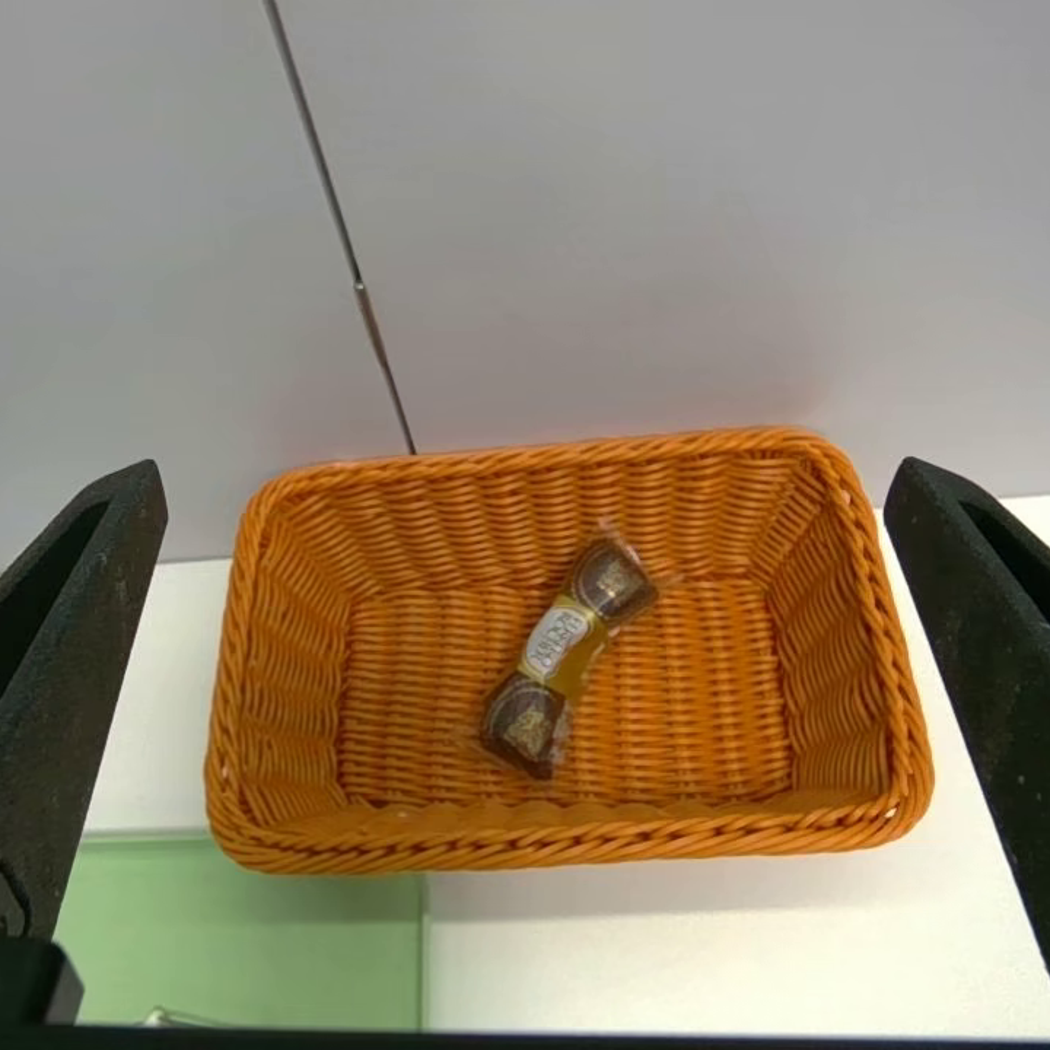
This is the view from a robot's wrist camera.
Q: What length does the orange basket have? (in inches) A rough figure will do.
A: Around 12 inches
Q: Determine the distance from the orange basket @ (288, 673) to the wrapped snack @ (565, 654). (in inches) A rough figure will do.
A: Around 5 inches
